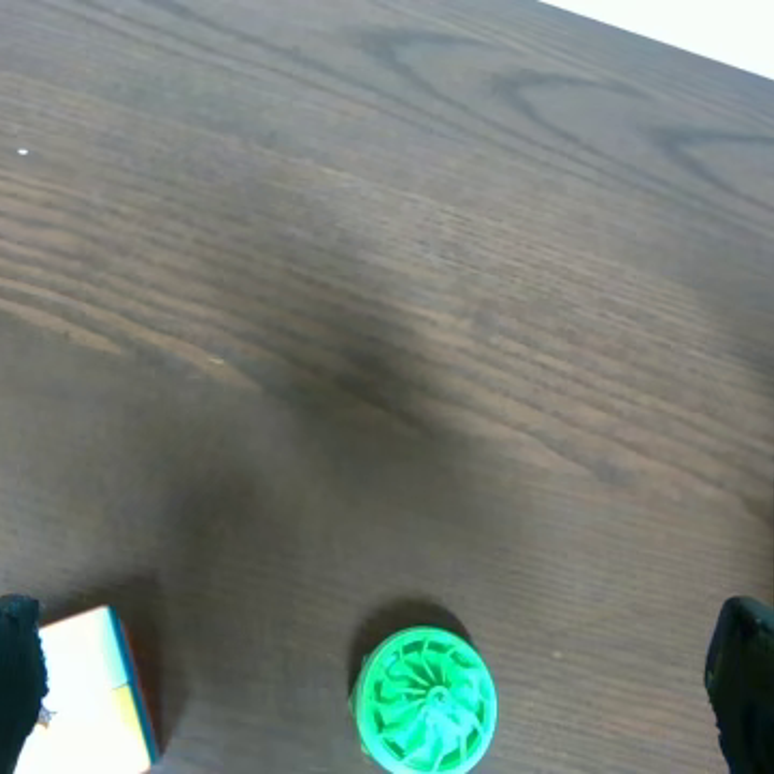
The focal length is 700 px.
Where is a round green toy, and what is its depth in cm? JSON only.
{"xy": [426, 701], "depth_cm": 24.9}
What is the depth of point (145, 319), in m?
0.32
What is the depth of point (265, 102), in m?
0.40
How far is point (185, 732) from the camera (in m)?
0.25
